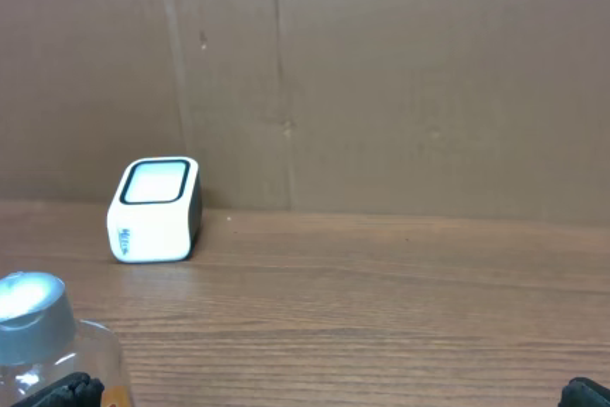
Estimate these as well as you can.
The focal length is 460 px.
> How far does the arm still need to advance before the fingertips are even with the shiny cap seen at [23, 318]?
~0.071 metres.
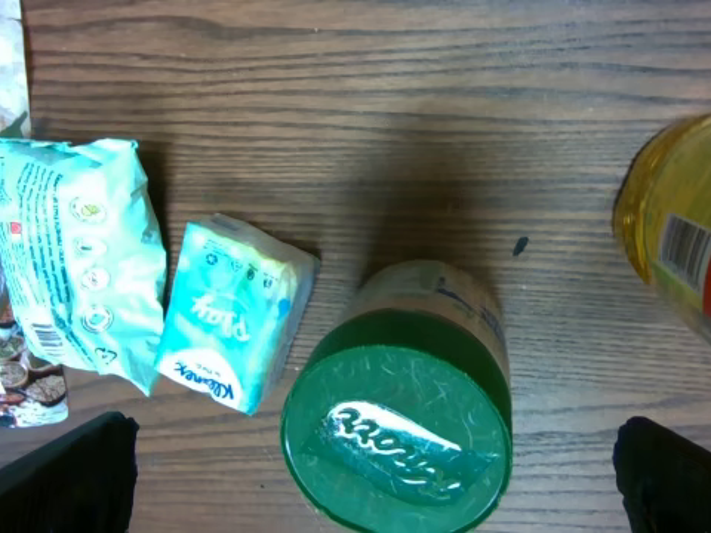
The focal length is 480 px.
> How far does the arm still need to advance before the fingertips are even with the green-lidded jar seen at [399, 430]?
~0.026 metres.
